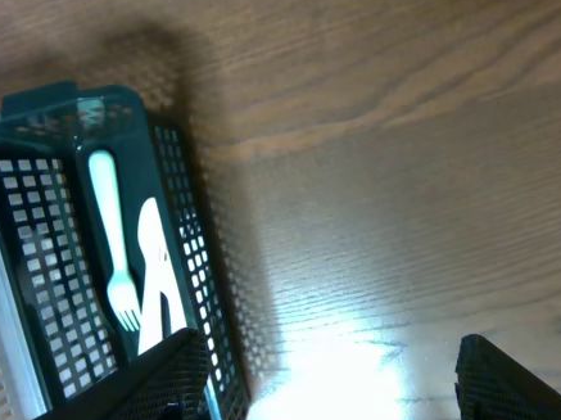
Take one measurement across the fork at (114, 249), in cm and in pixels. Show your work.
Actual size ≈ 15.6 cm
Endpoints: (97, 150), (128, 330)
Size in pixels = sqrt((128 - 97)^2 + (330 - 150)^2) = 183 px
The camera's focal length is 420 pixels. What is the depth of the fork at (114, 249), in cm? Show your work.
Distance = focal length * actual size / size in pixels = 420 * 15.6 / 183 = 35.8 cm
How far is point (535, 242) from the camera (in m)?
0.327
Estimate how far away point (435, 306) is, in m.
0.342
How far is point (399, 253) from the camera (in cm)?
34.1
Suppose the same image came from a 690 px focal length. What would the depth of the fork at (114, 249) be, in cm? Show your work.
Distance = focal length * actual size / size in pixels = 690 * 15.6 / 183 = 58.8 cm
